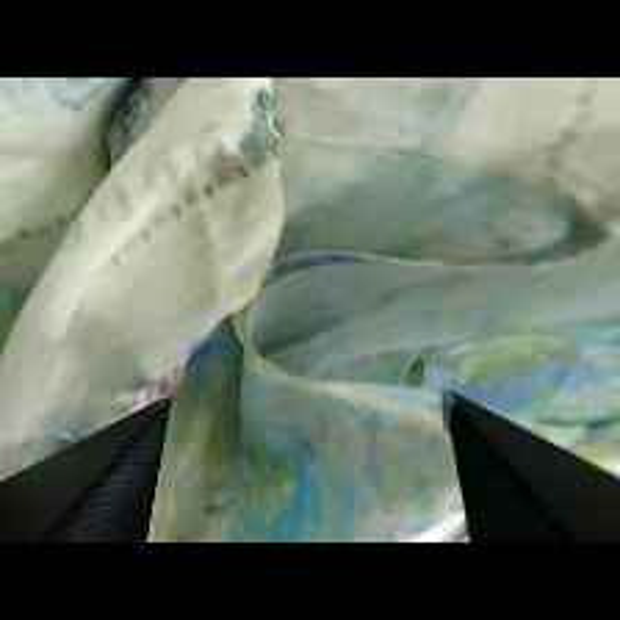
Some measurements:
<question>Compute the depth of the surface at (26,117) in camera coordinates. Tell me briefly.</question>
<answer>Close to 14.9 centimetres.</answer>
<question>What's the depth to the surface at (73,142)? Tell me briefly.</question>
<answer>About 16.1 centimetres from the camera.</answer>
<question>Is it more than 8.1 centimetres from the camera to the surface at (369,195)?</question>
<answer>yes</answer>
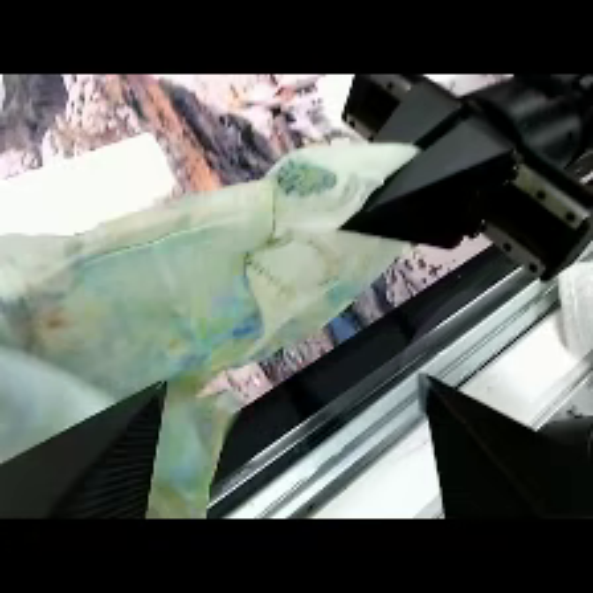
<question>Compute the depth of the surface at (451,326) in camera coordinates. Tell me briefly.</question>
<answer>Close to 65.8 centimetres.</answer>
<question>What's the depth to the surface at (292,96)? Tell me briefly.</question>
<answer>About 64.8 centimetres from the camera.</answer>
<question>Is it more than 110 centimetres from the camera to the surface at (334,501)?</question>
<answer>no</answer>
